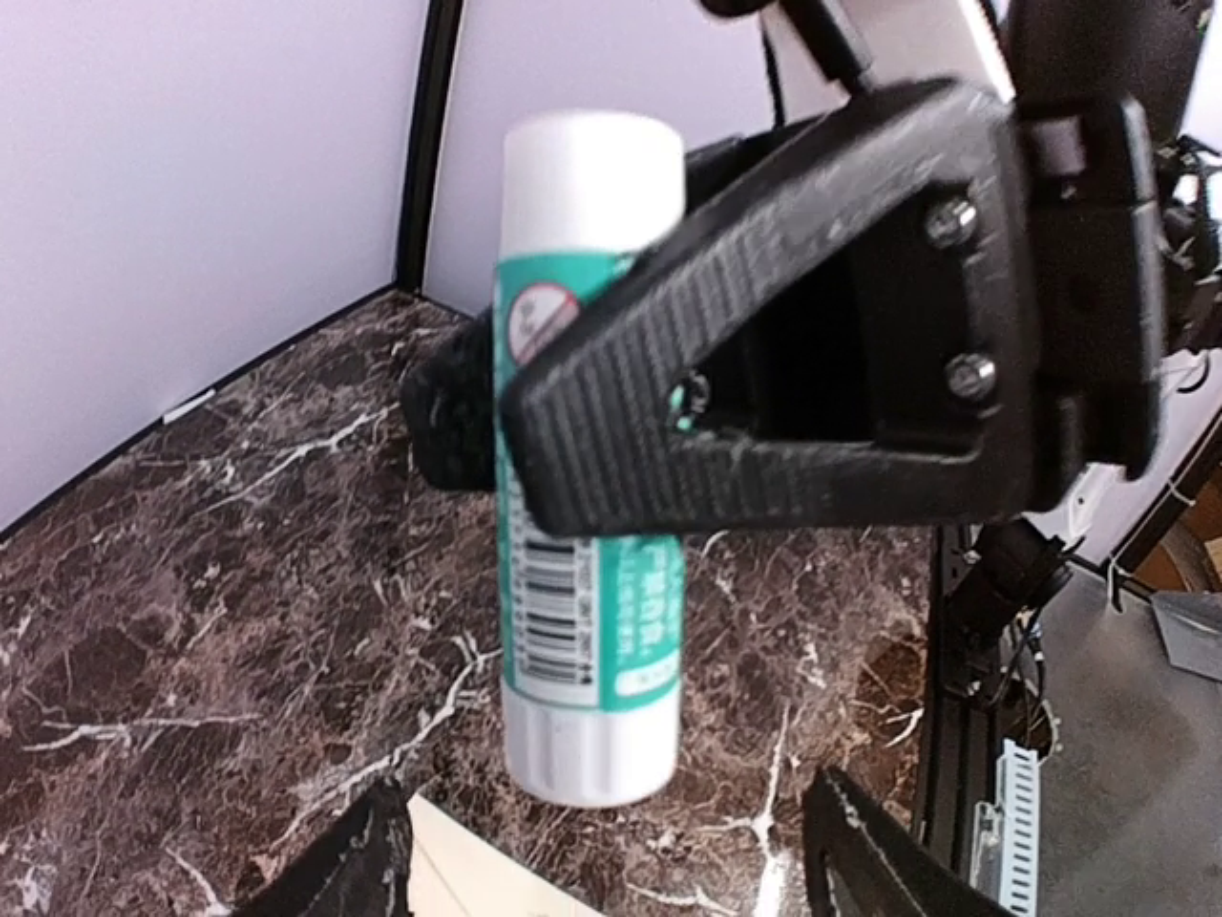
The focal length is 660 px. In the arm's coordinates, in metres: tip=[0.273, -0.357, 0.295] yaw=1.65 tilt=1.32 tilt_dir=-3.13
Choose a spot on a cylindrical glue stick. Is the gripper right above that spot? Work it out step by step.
Cylindrical glue stick: at (592, 606)
Going straight down, the gripper lands at: (611, 809)
Gap right in the picture: about -0.012 m
Gap up in the picture: about 0.006 m
Picture right, in the arm's axes = (cos(yaw), sin(yaw)) = (cos(1.65), sin(1.65)) = (-0.079, 0.997)
Picture up, in the arm's axes = (-sin(yaw), cos(yaw)) = (-0.997, -0.079)
Move = gap right * picture right + gap up * picture up = -0.012 * (-0.079, 0.997) + 0.006 * (-0.997, -0.079) = (-0.005, -0.012) m
Goal = tip + move = (0.273, -0.357) + (-0.005, -0.012) = (0.268, -0.369) m
Length of the move = sqrt((-0.005)^2 + (-0.012)^2) = 0.013 m
Lined up (within 0.02 m)? 0.013 < 0.02, so yes
